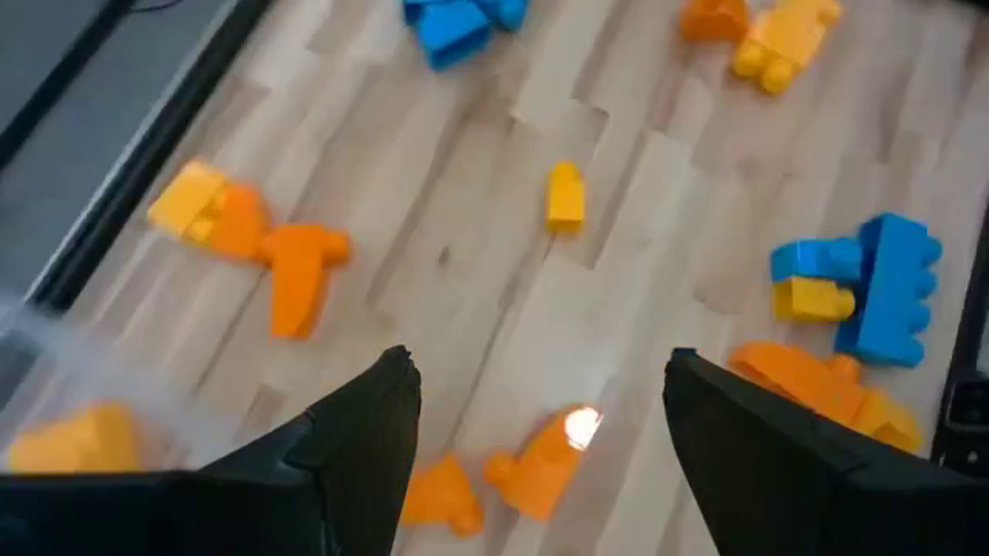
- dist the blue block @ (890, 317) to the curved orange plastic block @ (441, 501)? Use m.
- About 0.396 m
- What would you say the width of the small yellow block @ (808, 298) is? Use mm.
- About 35 mm
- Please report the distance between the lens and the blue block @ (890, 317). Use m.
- About 0.413 m
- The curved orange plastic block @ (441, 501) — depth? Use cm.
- About 37.3 cm
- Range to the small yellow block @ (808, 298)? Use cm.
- About 41.4 cm
